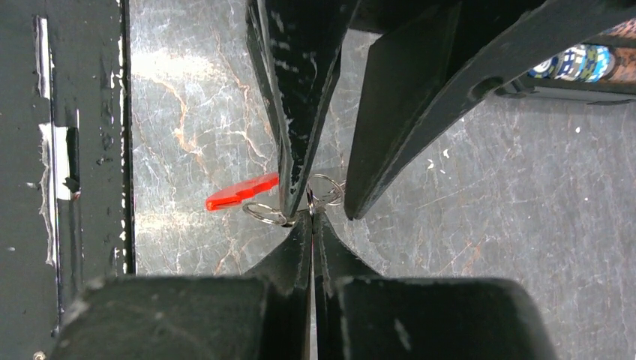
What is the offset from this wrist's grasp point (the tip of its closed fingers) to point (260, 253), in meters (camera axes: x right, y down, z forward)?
(-0.060, 0.062, 0.207)

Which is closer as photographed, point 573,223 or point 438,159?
point 438,159

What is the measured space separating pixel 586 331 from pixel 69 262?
67.0 cm

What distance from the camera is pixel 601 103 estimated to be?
1.367ft

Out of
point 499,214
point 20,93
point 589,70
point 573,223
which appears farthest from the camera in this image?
point 573,223

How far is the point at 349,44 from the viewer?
35.7 cm

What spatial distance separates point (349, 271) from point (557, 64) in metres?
0.399

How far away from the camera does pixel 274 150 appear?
0.349 m

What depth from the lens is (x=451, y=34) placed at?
82 mm

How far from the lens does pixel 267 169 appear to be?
1.148ft

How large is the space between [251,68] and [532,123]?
359mm

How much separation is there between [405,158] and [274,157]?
0.250 m

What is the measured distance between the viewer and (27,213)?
0.992 ft

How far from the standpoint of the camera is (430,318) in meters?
0.031

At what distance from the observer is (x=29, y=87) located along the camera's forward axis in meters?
0.293

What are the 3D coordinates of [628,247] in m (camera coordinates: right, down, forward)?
(0.459, 0.098, 0.473)

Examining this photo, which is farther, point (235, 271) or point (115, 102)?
point (235, 271)

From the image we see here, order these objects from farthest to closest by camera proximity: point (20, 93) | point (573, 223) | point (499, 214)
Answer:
point (573, 223)
point (499, 214)
point (20, 93)

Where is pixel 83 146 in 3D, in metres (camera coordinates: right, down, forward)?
(-0.224, -0.033, 0.310)

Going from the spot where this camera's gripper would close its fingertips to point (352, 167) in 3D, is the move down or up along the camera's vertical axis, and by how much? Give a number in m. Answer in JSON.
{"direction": "up", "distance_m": 0.023}

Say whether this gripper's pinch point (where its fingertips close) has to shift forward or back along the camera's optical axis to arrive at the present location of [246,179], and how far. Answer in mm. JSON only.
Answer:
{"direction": "forward", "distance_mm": 197}

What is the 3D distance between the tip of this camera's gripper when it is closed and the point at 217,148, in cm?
21.9

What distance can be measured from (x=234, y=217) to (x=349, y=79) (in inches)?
7.74

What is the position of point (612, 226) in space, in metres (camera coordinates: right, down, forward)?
(0.426, 0.066, 0.463)

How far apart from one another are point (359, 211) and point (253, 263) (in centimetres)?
24.9

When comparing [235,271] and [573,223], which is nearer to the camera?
[235,271]

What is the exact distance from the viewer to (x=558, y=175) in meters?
0.434
